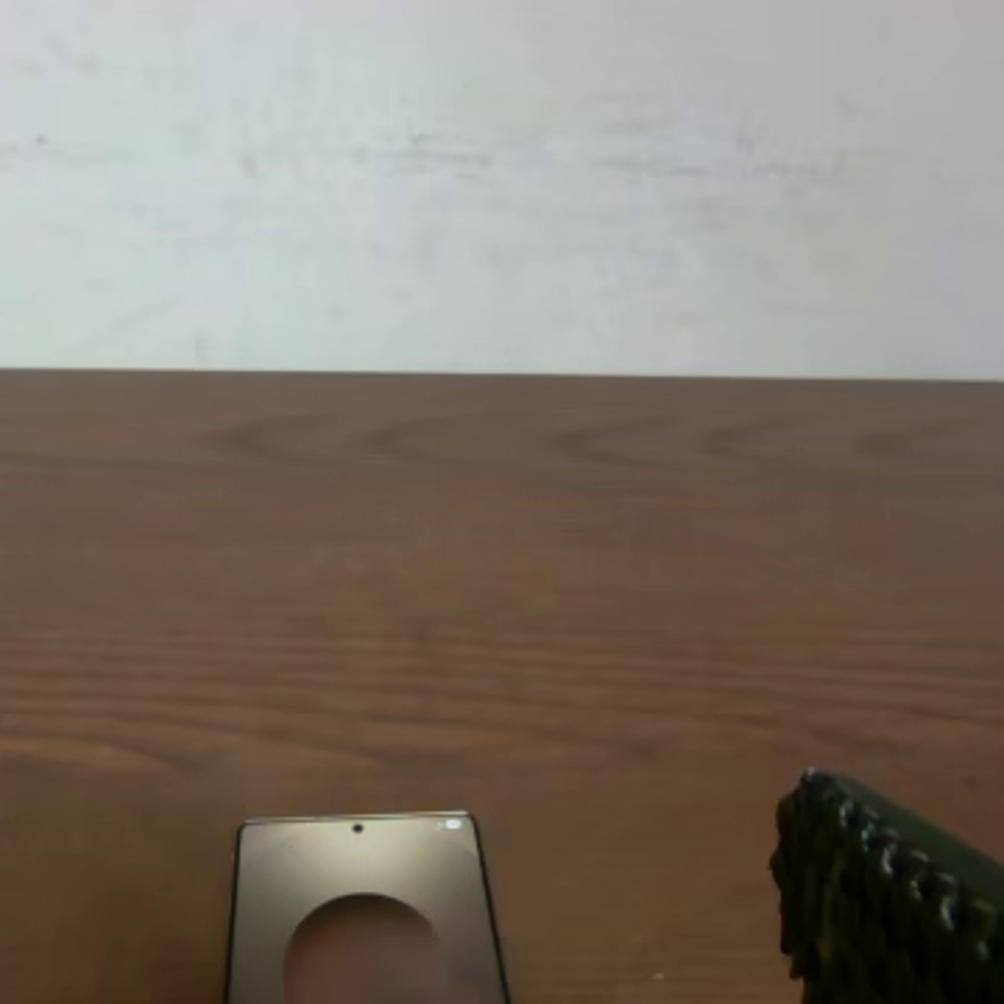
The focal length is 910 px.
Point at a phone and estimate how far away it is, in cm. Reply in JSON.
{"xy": [363, 924], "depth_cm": 26.4}
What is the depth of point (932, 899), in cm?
7.5
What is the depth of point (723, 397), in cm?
59.1
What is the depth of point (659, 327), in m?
0.623
